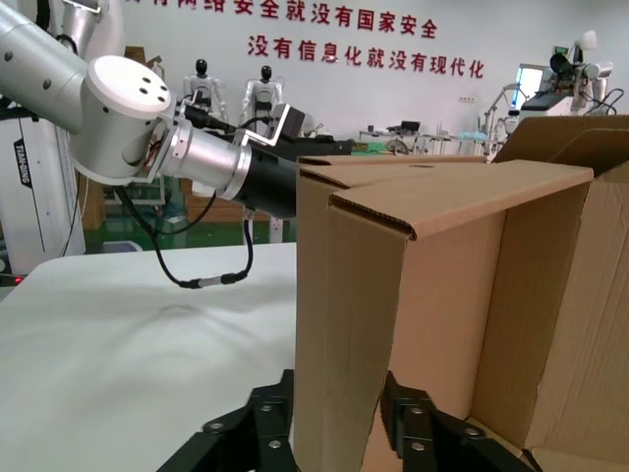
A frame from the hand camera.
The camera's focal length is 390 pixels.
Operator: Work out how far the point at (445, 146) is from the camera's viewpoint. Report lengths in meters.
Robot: 4.168 meters
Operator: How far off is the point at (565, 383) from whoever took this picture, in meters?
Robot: 0.303 meters
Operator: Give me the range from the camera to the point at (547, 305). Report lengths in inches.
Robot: 11.6 inches
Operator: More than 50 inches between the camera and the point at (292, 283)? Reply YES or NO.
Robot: NO
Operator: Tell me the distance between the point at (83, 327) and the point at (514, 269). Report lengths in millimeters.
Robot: 510 millimeters
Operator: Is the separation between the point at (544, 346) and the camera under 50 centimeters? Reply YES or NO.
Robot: YES
